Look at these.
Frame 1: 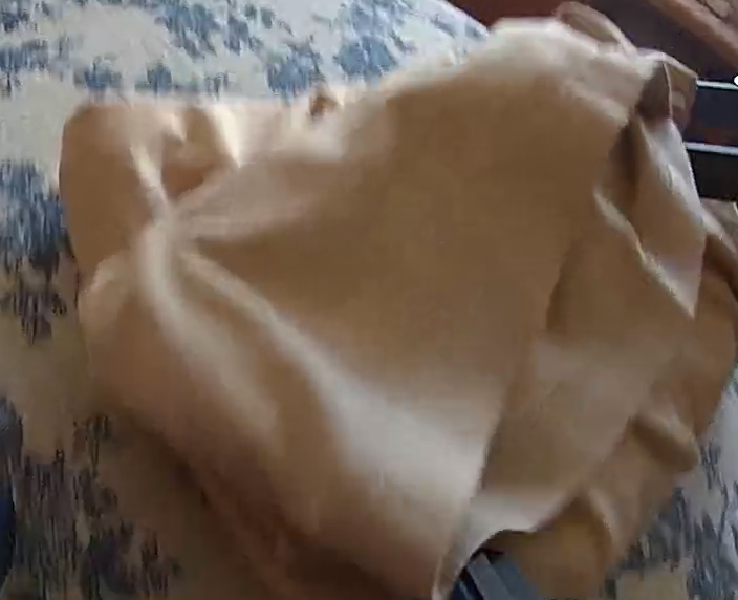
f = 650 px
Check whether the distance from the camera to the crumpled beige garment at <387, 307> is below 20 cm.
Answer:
Yes.
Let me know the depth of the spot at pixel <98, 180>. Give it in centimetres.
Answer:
Maybe 15.0 cm.
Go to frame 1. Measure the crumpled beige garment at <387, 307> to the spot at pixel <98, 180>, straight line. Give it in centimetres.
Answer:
~8.2 cm
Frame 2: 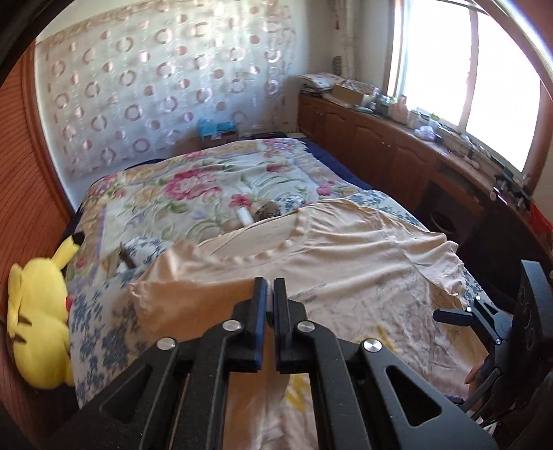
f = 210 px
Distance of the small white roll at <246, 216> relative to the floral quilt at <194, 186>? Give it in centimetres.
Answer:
roughly 34.4 cm
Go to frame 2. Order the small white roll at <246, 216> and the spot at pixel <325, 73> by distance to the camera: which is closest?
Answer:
The small white roll at <246, 216> is closer.
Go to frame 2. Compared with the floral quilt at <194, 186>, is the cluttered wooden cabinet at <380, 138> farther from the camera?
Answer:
Yes.
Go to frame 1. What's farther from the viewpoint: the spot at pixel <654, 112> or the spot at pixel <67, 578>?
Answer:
The spot at pixel <654, 112>, it's more distant.
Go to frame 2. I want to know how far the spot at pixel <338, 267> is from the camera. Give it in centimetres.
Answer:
The depth is 29.3 cm.
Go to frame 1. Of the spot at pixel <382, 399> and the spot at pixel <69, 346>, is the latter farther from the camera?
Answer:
Yes.
